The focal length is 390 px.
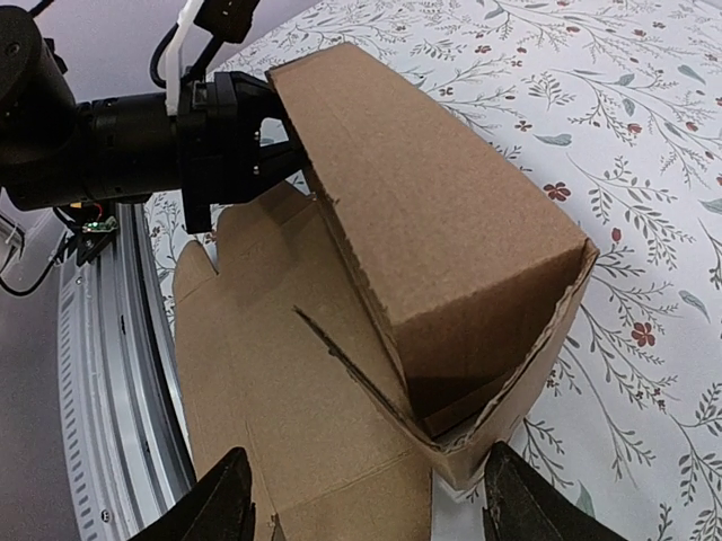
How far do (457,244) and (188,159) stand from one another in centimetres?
13.2

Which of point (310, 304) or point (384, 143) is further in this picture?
point (310, 304)

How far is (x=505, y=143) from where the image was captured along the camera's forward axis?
10.04 inches

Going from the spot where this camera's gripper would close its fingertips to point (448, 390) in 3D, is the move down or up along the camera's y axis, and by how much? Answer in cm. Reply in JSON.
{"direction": "up", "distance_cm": 2.2}

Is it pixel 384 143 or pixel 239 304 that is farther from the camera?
pixel 239 304

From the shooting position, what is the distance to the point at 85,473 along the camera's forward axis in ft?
0.765

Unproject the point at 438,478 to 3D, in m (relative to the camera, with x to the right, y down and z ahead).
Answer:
(0.036, 0.099, 0.161)

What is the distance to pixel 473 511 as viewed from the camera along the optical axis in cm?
15.1

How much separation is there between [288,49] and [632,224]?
48.5 centimetres

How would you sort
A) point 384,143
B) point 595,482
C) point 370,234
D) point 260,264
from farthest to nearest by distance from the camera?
point 260,264
point 595,482
point 384,143
point 370,234

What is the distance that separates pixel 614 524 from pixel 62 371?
464 millimetres

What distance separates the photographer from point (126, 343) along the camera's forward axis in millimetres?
293

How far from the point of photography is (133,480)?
0.713 ft

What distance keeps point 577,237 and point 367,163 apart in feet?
0.193

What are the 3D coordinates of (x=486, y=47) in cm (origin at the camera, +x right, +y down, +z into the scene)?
(12.4, -21.9, 32.5)

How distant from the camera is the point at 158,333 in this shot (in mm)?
287

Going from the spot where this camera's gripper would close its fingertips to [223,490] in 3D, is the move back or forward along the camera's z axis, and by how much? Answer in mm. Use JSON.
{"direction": "back", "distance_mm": 20}

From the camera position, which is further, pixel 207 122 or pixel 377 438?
pixel 377 438

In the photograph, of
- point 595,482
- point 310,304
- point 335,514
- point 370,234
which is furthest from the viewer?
point 310,304

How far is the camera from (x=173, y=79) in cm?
14.7

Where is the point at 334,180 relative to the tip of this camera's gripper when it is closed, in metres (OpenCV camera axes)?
(-0.009, -0.076, 0.010)

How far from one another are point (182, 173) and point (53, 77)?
0.080 m

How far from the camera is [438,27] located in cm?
37.7

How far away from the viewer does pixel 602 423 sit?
0.149 metres

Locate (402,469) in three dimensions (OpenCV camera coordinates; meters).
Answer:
(0.019, 0.095, 0.164)

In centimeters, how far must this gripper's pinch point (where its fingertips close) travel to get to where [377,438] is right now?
9.3

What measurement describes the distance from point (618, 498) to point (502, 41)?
15.40 inches
